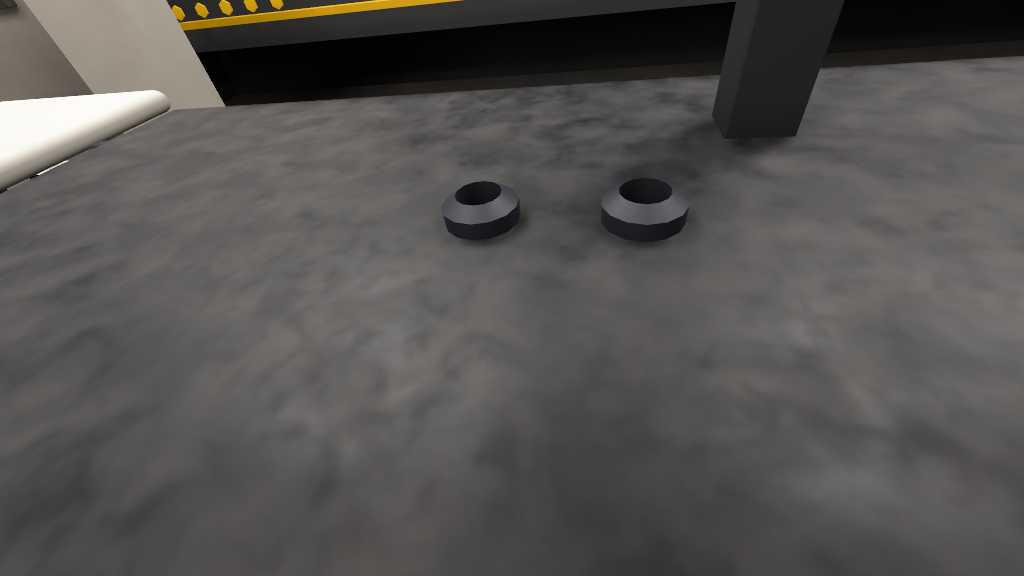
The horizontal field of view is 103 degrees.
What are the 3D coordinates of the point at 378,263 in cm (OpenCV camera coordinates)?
(-9.5, -1.7, 29.2)

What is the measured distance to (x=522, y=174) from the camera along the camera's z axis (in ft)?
1.21

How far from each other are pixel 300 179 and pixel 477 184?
20.8 cm

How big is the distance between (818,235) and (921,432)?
0.14 metres

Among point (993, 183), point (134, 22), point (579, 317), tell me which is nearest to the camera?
point (579, 317)

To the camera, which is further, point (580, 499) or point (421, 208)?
point (421, 208)

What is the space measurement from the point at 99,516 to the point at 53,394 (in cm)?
10.6

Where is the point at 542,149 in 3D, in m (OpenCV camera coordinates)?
(0.030, -0.136, 0.402)

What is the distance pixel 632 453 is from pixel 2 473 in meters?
0.30

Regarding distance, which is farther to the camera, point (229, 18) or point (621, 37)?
point (621, 37)

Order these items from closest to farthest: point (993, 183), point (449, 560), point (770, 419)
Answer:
point (449, 560) < point (770, 419) < point (993, 183)

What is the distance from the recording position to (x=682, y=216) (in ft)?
0.89

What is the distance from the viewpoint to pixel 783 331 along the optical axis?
0.21 meters

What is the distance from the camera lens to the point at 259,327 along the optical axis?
0.26 meters

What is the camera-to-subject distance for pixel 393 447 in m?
0.19

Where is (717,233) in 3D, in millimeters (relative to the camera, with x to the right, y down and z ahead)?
(138, -37, 276)

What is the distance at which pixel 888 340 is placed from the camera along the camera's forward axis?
0.20 meters

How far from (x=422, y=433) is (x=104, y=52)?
6.813ft

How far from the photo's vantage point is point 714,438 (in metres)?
0.17

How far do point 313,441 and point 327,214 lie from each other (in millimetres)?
219

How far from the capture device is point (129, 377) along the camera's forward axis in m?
0.24

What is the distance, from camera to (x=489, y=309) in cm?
24.6

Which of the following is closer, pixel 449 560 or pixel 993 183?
pixel 449 560
